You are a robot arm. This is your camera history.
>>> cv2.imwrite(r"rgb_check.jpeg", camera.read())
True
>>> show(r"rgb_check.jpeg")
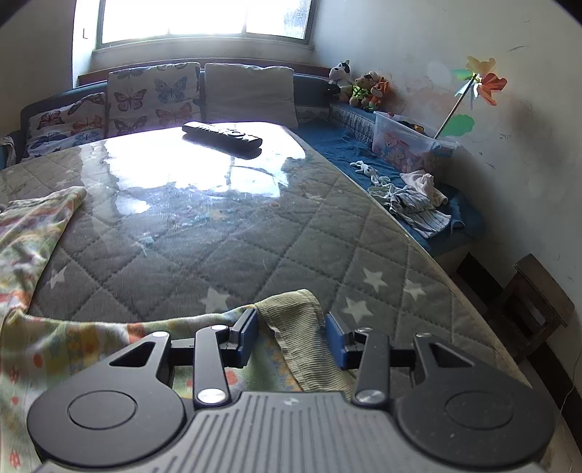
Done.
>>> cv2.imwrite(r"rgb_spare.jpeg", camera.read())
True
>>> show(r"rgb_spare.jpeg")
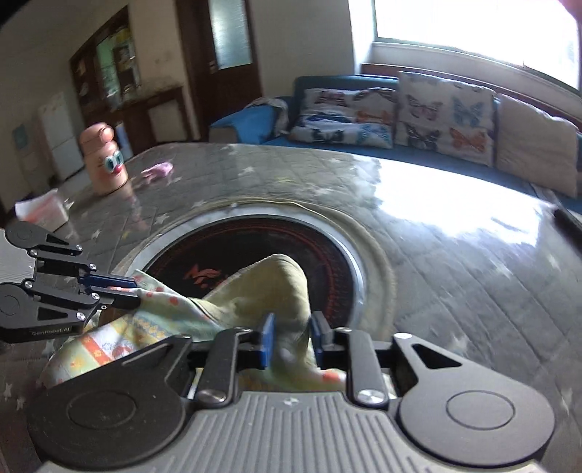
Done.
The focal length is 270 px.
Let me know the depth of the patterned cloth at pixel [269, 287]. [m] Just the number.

0.177

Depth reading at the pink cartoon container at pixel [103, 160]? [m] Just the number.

0.435

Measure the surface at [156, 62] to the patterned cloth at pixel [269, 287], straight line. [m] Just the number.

3.180

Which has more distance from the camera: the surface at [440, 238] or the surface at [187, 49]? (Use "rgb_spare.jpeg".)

surface at [187, 49]

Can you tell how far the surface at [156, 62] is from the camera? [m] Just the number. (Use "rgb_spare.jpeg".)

2.122

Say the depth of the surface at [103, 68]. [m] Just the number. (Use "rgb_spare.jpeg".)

2.847

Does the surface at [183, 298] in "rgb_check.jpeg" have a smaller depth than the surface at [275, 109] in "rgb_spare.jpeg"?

yep

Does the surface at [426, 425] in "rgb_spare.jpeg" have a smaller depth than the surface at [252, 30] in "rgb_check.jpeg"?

yep

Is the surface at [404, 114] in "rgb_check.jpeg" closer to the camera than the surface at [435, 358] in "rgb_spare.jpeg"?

nope

